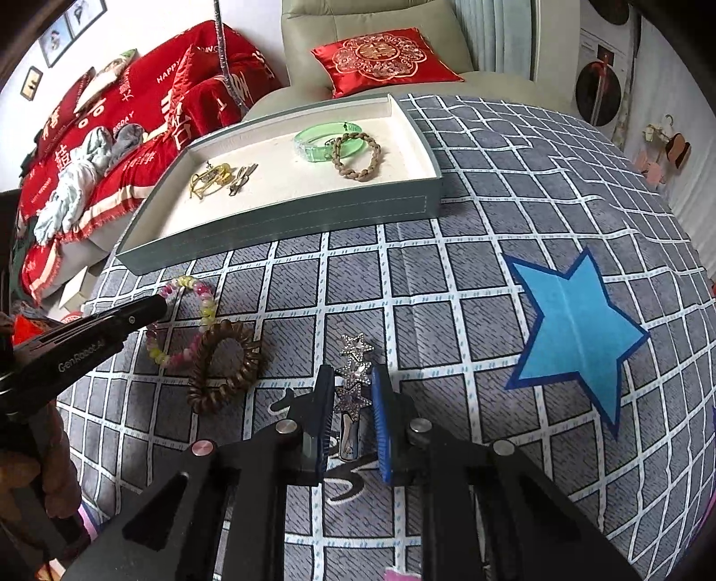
How far from the camera would you say the spot at 506,419 is? I need it in millimetres. Just the number.
113
Estimate the distance from the camera to the spot at 256,293. I need it in millimetres. Just the number.
177
How far is the spot at 473,240 from me, looking through this camera? I need it in millimetres. Just the number.
171
Estimate the real-world distance between the spot at 270,261 and the spot at 165,375. I need it in millimetres. Just the number.
113
the depth at the spot at 348,305? I need it in millimetres. Just the number.
161
Range to the spot at 165,375? I need it in millimetres. Just the number.
156
how far is the spot at 539,178 from the spot at 473,240 in real life
I need it in millimetres. Just the number.
128
